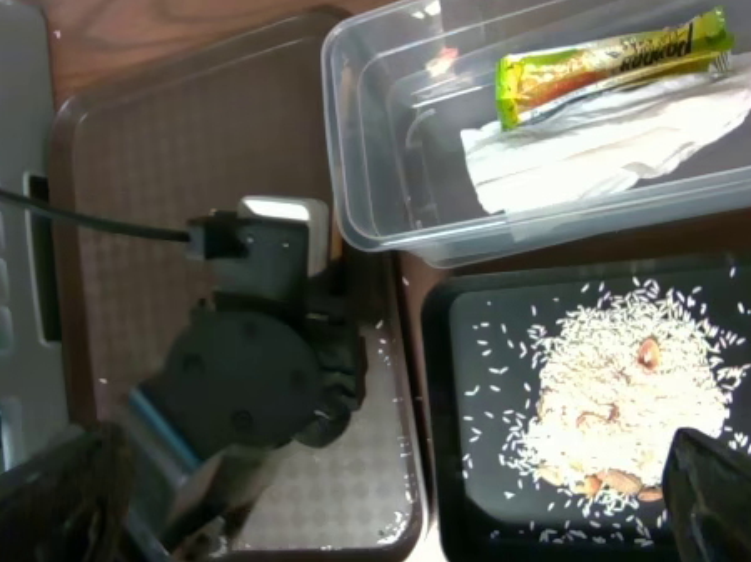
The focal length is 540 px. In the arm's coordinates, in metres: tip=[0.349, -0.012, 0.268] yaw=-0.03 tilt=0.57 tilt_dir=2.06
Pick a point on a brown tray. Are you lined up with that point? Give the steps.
Brown tray: pixel (192, 135)
Where the gripper would land: (519, 353)
Gap right in the image ≈ -0.257 m
Gap up in the image ≈ 0.169 m
Image right, in the arm's axes = (cos(yaw), sin(yaw)) = (cos(-0.03), sin(-0.03)) = (1.000, -0.030)
Image up, in the arm's axes = (-sin(yaw), cos(yaw)) = (0.030, 1.000)
Move = gap right × image right + gap up × image up = -0.257 × (1.000, -0.030) + 0.169 × (0.030, 1.000) = (-0.252, 0.177) m
New position = tip + move = (0.349, -0.012) + (-0.252, 0.177) = (0.097, 0.165) m
Distance to move = √((-0.252)² + 0.177²) = 0.308 m
Lined up (within 0.02 m)? 0.308 ≥ 0.02, so no
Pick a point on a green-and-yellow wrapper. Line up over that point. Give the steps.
Green-and-yellow wrapper: pixel (553, 77)
Where the gripper would land: (519, 353)
Gap right in the image ≈ 0.025 m
Gap up in the image ≈ 0.170 m
Image right, in the arm's axes = (cos(yaw), sin(yaw)) = (cos(-0.03), sin(-0.03)) = (1.000, -0.030)
Image up, in the arm's axes = (-sin(yaw), cos(yaw)) = (0.030, 1.000)
Move = gap right × image right + gap up × image up = 0.025 × (1.000, -0.030) + 0.170 × (0.030, 1.000) = (0.030, 0.169) m
New position = tip + move = (0.349, -0.012) + (0.030, 0.169) = (0.379, 0.157) m
Distance to move = √(0.030² + 0.169²) = 0.172 m
Already lined up (within 0.02 m)? 0.172 ≥ 0.02, so no
